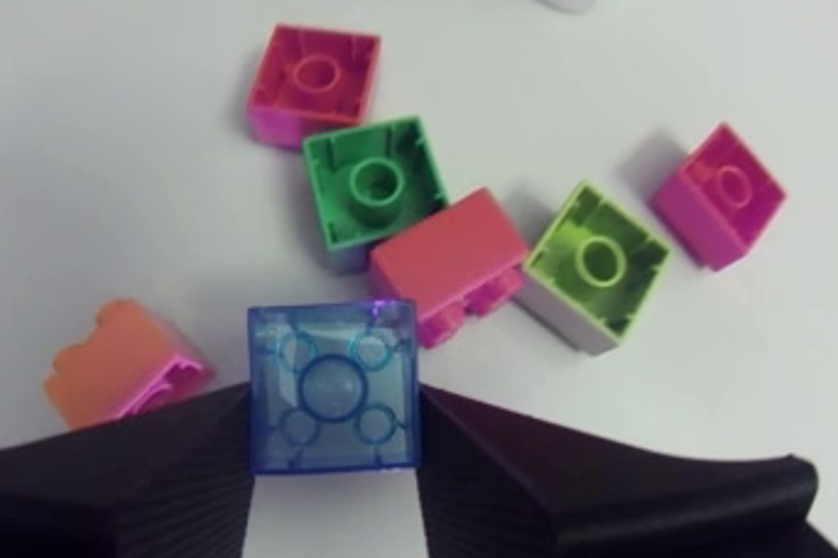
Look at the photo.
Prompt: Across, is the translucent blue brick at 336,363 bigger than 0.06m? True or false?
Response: false

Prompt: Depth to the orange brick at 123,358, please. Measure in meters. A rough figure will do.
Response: 0.12

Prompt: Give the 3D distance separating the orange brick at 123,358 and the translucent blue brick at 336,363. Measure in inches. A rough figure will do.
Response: 2

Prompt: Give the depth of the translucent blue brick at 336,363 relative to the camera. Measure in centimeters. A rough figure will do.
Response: 10

